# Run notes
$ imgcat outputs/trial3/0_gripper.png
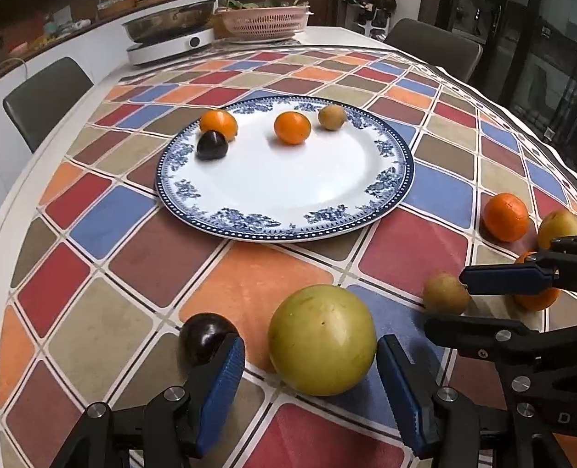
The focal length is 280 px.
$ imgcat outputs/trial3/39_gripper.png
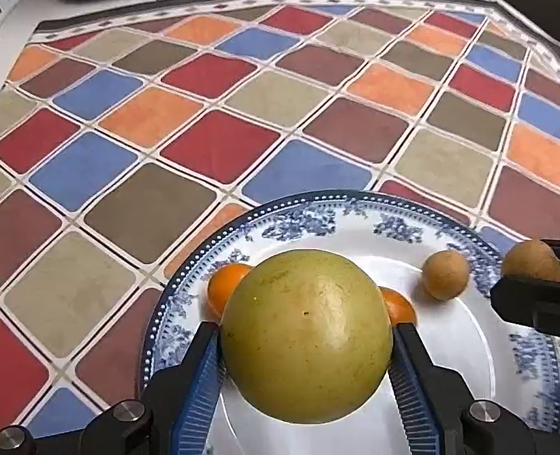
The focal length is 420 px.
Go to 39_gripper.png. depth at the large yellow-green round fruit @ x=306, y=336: 9 cm
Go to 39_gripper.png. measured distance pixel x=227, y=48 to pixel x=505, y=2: 54 cm
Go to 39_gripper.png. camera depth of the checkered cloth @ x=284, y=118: 33 cm
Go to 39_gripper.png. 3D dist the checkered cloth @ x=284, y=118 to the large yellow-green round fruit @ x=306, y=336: 26 cm
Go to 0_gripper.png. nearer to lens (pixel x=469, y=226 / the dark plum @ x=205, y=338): The dark plum @ x=205, y=338
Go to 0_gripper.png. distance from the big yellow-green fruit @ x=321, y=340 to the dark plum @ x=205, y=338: 5 cm
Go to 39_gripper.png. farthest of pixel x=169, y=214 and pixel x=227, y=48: Pixel x=227, y=48
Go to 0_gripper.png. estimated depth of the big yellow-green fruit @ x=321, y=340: 10 cm
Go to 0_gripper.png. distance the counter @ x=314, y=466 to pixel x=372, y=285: 11 cm
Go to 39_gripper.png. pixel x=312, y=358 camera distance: 9 cm
